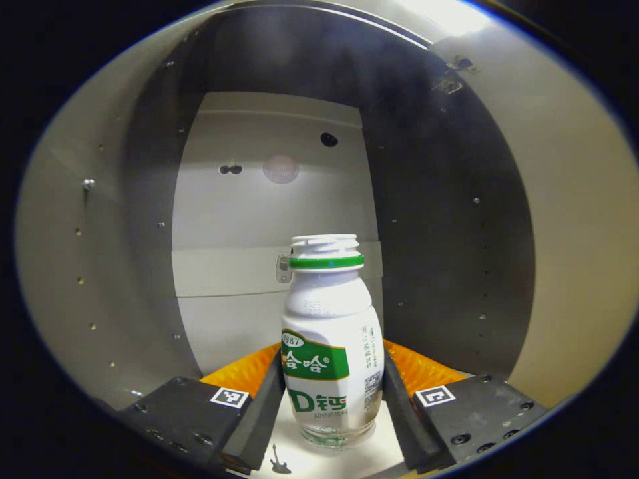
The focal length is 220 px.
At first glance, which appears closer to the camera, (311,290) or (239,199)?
(311,290)

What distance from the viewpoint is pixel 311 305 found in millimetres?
91

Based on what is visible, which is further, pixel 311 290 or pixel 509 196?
pixel 509 196

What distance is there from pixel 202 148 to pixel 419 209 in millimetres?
376

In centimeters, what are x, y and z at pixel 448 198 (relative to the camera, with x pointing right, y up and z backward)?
(17.1, 6.3, -24.0)

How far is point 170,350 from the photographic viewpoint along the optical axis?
0.18 metres

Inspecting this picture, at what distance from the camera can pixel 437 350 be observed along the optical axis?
250 millimetres

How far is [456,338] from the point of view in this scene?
221mm

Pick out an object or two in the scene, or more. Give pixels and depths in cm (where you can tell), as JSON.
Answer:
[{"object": "white bottle", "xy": [330, 345], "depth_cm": 8.3}, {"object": "grey cabinet", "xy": [106, 266]}]

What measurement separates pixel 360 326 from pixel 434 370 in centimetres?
5.3

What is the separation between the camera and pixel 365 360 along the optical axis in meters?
0.09

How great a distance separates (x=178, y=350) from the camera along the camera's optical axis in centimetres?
20.7

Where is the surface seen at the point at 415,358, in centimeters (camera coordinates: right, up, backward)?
(5.6, -8.0, -9.8)

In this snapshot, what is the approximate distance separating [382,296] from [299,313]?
33.7 centimetres

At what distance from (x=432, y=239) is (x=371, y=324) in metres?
0.23

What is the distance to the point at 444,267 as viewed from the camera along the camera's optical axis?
25.4cm

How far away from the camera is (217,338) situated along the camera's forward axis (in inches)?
10.96

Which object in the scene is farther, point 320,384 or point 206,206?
point 206,206
